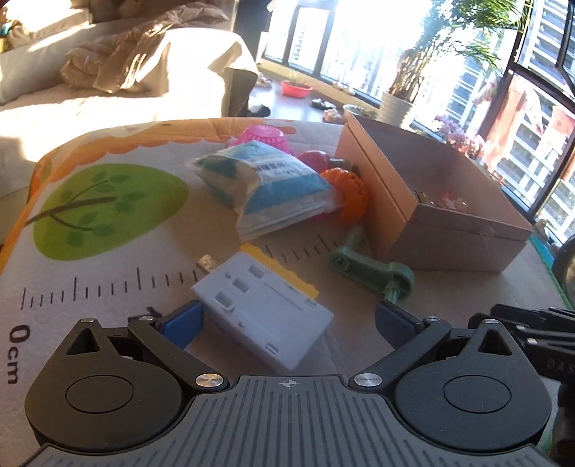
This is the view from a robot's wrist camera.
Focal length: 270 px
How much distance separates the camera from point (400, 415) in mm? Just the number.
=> 46
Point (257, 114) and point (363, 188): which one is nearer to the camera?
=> point (363, 188)
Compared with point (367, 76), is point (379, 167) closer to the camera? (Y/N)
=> Y
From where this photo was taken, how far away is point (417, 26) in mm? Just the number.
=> 1386
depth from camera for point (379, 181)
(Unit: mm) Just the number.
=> 228
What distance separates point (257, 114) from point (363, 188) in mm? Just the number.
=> 1745
